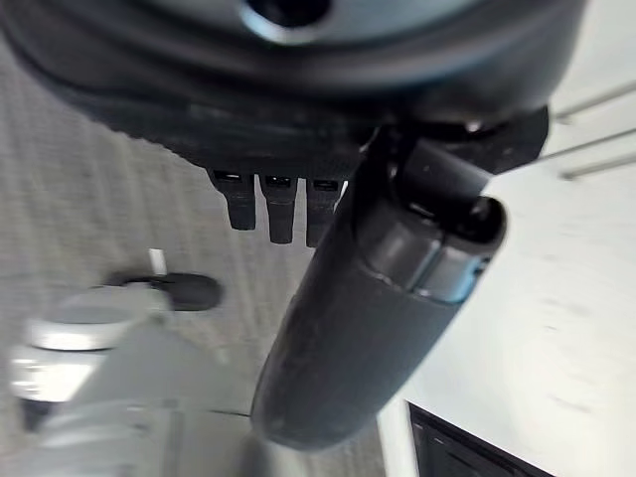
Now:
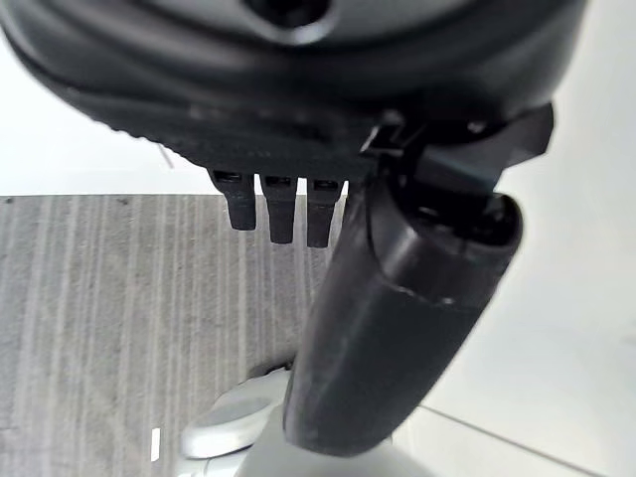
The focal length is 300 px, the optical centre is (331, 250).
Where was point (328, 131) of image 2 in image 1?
on the gripper
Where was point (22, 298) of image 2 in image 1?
out of view
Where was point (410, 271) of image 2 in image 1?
on the gripper
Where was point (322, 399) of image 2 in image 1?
on the gripper
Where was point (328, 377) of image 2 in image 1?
on the gripper
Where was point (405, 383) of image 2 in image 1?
on the gripper
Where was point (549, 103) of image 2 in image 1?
on the gripper
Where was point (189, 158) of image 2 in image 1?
on the gripper
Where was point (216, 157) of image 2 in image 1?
on the gripper
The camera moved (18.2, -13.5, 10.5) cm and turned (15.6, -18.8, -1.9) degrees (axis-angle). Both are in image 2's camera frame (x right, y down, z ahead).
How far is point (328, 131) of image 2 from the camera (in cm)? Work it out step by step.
In image 1: it moves with the camera, so can't triangulate
Estimated depth ~ 5.5 cm
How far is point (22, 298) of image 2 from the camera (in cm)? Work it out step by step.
In image 1: out of view, so can't triangulate
Estimated depth ~ 54.2 cm
